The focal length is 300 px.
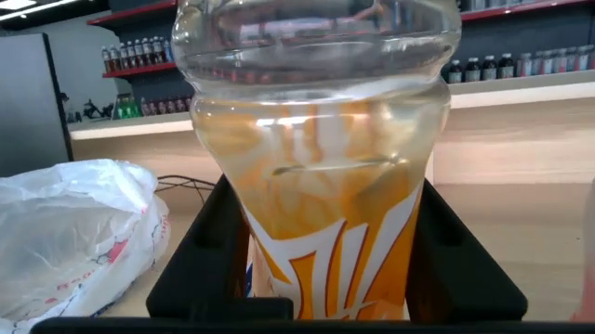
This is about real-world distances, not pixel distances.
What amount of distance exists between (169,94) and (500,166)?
205.0 centimetres

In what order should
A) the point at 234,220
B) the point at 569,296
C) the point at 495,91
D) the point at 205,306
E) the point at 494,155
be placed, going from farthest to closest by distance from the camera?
the point at 494,155, the point at 495,91, the point at 569,296, the point at 234,220, the point at 205,306

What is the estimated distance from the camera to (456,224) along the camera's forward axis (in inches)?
3.24

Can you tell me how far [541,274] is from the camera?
0.321m

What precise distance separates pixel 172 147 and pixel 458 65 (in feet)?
5.089

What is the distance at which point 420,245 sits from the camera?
81mm

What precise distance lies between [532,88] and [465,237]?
405 millimetres

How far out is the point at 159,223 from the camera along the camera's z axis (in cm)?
42.4

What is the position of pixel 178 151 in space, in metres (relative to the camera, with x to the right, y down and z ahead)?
(-0.273, -0.037, 0.708)

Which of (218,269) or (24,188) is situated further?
(24,188)

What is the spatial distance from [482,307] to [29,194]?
0.577 metres

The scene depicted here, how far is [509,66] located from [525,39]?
0.212 metres

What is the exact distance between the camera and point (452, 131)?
50.9 cm

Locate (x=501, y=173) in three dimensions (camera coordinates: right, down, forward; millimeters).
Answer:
(353, 11, 510)

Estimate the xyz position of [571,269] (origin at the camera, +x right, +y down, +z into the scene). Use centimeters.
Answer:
(29.8, 11.0, 32.2)

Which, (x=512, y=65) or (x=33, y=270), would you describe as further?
(x=512, y=65)

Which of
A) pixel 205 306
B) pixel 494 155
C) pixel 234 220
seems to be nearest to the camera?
pixel 205 306

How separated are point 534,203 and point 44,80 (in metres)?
0.926

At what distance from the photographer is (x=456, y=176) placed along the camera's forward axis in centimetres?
53.6

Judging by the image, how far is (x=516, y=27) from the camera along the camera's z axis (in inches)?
60.43

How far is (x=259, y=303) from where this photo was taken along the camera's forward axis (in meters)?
0.062

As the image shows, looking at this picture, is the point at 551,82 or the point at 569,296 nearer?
the point at 569,296

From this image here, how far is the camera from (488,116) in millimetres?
479
